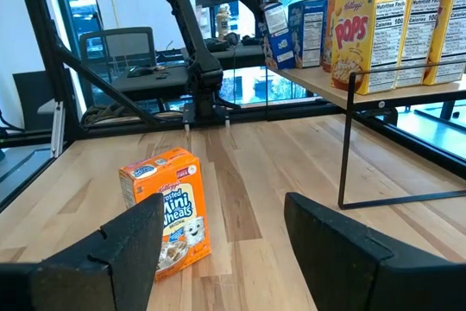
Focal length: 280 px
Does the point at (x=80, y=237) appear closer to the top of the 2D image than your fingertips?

No.

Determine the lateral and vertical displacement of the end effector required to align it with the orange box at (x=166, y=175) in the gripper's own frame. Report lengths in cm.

Move the gripper 4.5cm to the left and 5.7cm down.

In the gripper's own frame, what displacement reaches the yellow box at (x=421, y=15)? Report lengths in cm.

The fingertips will meet the yellow box at (x=421, y=15) after a gripper-frame move of 24.0cm to the right, 9.4cm up and 25.8cm forward.

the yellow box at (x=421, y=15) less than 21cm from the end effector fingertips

No

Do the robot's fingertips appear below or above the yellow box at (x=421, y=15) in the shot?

In the shot, the robot's fingertips are below the yellow box at (x=421, y=15).

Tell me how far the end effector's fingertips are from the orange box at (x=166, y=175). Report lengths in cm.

16.6cm, roughly.

